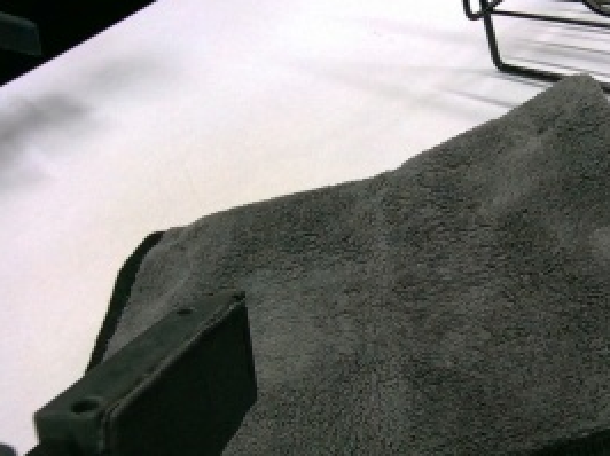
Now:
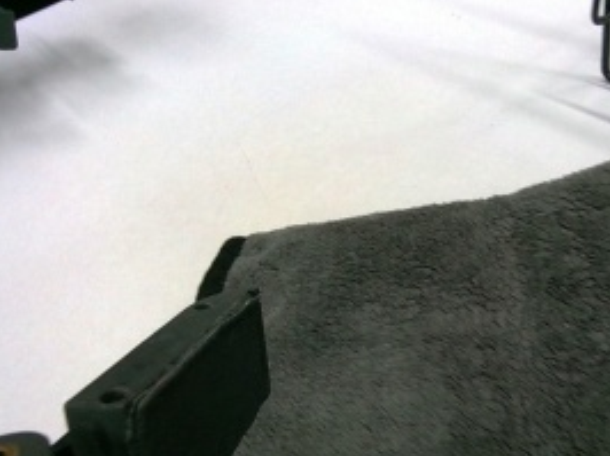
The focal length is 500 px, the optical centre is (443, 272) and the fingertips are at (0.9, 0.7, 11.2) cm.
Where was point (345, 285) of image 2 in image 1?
[240, 255]
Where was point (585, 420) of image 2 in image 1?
[424, 337]
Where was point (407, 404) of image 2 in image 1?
[280, 343]
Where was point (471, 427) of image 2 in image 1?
[328, 353]
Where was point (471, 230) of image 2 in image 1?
[353, 201]
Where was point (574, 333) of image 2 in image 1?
[424, 270]
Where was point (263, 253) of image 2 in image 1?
[177, 239]
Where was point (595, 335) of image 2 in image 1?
[440, 269]
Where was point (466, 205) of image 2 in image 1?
[355, 183]
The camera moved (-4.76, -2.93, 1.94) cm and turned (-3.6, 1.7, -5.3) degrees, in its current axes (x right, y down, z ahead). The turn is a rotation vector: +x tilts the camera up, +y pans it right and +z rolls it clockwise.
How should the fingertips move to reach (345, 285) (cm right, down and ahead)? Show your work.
Match in image 1: (240, 255)
Lens distortion: small
Without the rotation = (240, 255) rotated by (3.6, -1.7, 5.3) degrees = (225, 203)
Disparity in x = 225 - 345 = -120 px
Pixels from centre = 225 - 443 = -218 px
Depth = (focal length * move right - pixels from centre * move ahead) / disparity = (500 * (-4.76) - (-218) * 1.94) / (-120) = (-2380 - (-422.92)) / (-120) = -1957.08 / (-120) = 16.3 cm
Right of the camera = (x - centre x) * depth / focal length = (345 - 443) * 16.3 / 500 = -3.2 cm
Down from the camera = (y - centre y) * depth / focal length = (285 - 272) * 16.3 / 500 = 0.4 cm
Offset = (right, down, depth) - fingertips = (-3.2, 0.4, 16.3) - (0.9, 0.7, 11.2) = (-4.1, -0.3, 5.1) cm
Between the fingers? no
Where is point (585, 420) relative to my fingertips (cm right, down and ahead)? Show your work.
Match in image 1: (424, 337)
Lens distortion: small
Without the rotation = (424, 337) rotated by (3.6, -1.7, 5.3) degrees = (405, 303)
Disparity in x = 405 - 585 = -180 px
Pixels from centre = 405 - 443 = -38 px
Depth = (focal length * move right - pixels from centre * move ahead) / disparity = (500 * (-4.76) - (-38) * 1.94) / (-180) = (-2380 - (-73.72)) / (-180) = -2306.28 / (-180) = 12.8 cm
Right of the camera = (x - centre x) * depth / focal length = (585 - 443) * 12.8 / 500 = 3.6 cm
Down from the camera = (y - centre y) * depth / focal length = (420 - 272) * 12.8 / 500 = 3.8 cm
Offset = (right, down, depth) - fingertips = (3.6, 3.8, 12.8) - (0.9, 0.7, 11.2) = (2.7, 3.1, 1.6) cm
Between the fingers? no
